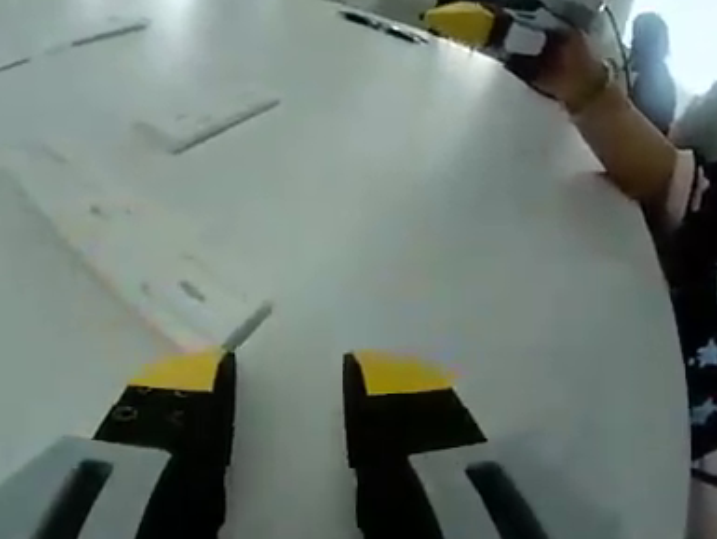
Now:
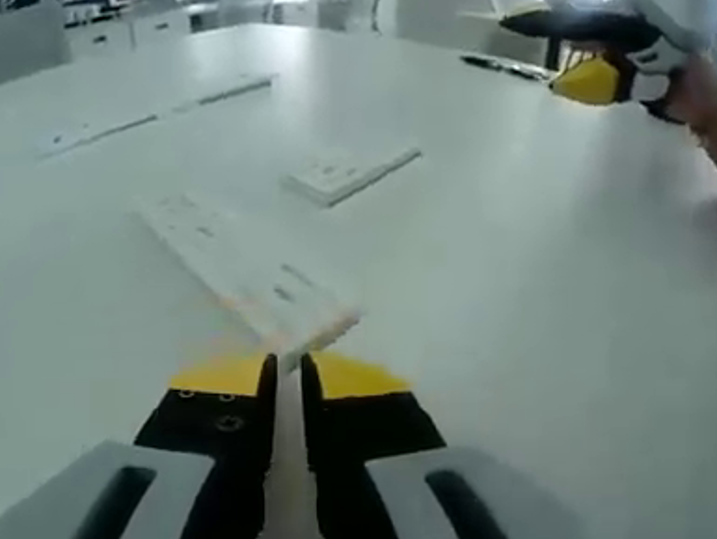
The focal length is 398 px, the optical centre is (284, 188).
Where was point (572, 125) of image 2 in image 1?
[445, 91]
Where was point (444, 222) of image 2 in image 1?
[293, 175]
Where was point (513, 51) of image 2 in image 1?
[399, 14]
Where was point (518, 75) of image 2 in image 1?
[397, 35]
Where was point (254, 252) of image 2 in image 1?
[105, 199]
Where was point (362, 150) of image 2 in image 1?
[222, 99]
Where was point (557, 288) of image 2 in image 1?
[403, 245]
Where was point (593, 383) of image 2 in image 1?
[435, 339]
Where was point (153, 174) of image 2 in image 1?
[19, 119]
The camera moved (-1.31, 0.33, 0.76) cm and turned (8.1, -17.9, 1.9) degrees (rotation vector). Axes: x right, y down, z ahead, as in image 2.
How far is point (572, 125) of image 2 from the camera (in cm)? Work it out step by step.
Match in image 1: (445, 91)
Lens distortion: too large to triangulate
Depth by eye ≈ 33.8 cm
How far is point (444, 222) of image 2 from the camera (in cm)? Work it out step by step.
Match in image 1: (293, 175)
Lens distortion: too large to triangulate
Depth by eye ≈ 20.7 cm
